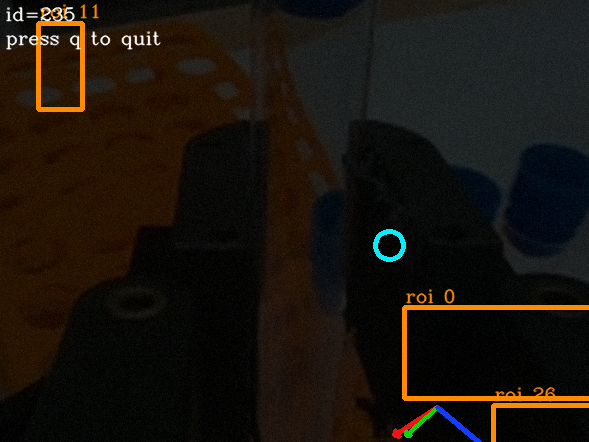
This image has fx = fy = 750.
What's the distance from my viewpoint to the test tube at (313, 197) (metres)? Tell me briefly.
About 0.080 m.
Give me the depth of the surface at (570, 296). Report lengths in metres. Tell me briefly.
About 0.076 m from the camera.
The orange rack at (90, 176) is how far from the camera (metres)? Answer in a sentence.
It's 0.247 m away.
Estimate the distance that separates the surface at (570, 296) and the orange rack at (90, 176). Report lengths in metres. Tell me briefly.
Around 0.198 m, point to point.
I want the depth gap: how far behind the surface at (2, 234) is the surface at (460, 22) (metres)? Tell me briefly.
Looks like 0.253 m.
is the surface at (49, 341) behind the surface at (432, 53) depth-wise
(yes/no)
No
